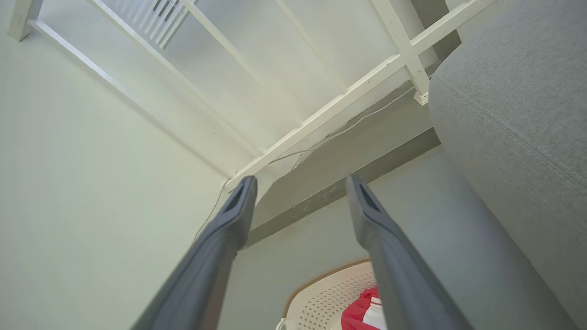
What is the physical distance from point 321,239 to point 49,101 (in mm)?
1004

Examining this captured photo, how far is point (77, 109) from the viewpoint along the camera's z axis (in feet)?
2.421

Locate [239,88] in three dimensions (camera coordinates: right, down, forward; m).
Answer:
(-0.229, -0.322, 0.947)

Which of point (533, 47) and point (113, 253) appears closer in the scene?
point (533, 47)

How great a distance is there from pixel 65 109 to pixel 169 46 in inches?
16.27

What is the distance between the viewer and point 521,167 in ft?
0.714

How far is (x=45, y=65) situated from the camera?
2.256ft

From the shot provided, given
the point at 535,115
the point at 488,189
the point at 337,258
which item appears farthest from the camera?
the point at 337,258

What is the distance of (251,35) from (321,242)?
785mm

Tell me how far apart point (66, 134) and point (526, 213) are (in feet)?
3.716

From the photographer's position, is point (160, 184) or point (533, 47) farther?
point (160, 184)

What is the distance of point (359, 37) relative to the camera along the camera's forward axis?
82.8 cm

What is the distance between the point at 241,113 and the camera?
1012mm

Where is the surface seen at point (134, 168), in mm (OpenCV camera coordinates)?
(-595, 13, 830)

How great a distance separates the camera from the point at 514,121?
0.228 metres

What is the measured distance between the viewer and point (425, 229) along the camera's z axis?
1.777ft

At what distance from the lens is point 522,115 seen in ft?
0.729

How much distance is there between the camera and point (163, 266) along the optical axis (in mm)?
909

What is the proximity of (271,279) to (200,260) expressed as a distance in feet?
2.680

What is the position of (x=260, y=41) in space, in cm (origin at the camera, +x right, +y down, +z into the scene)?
(-12.5, -46.5, 84.6)

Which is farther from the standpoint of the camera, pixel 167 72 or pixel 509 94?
pixel 167 72

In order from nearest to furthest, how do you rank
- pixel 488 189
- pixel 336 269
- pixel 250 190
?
pixel 250 190, pixel 488 189, pixel 336 269

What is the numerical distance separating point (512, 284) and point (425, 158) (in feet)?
1.223
